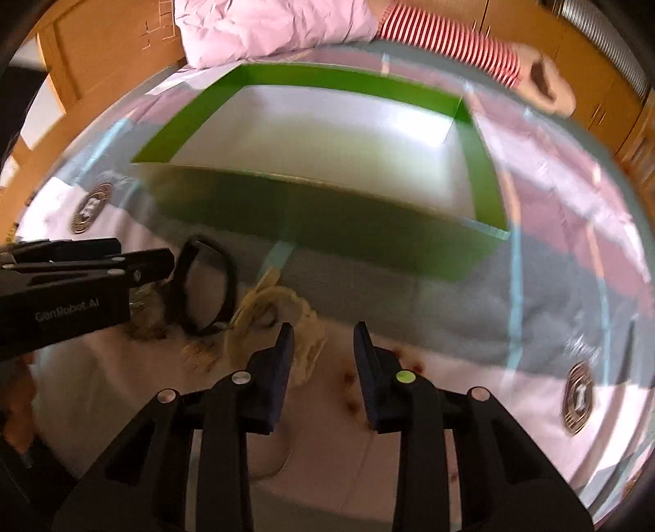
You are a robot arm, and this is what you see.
Input: Which is at a greater distance from the camera, the surface at column 223, row 382 or the surface at column 344, row 189?
Output: the surface at column 344, row 189
Input: Give the 3D distance separating the surface at column 244, row 260 and the surface at column 512, row 351. Roughly is fine.
Output: 0.23 m
Input: Camera-to-surface at column 357, row 81 range? Roughly is fine.
Output: 0.23 m
Input: The surface at column 204, row 117 vs the surface at column 512, row 351: is the first one nearer the camera?
Output: no
Input: Are the camera and the surface at column 244, row 260 more than 0.085 m apart?
Output: yes
